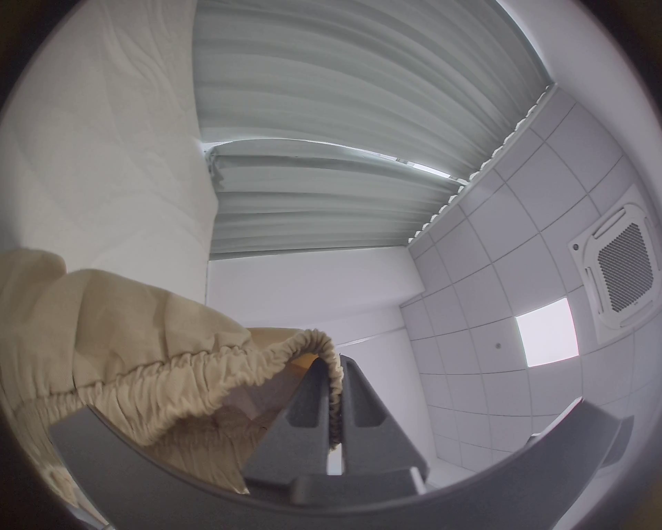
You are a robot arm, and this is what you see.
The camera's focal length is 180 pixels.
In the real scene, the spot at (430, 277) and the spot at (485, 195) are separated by 1.35 m, point to point.
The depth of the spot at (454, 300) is 2.01 m.
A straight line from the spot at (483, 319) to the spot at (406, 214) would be 1.55 m long.
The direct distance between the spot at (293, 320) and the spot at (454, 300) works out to 2.06 m.
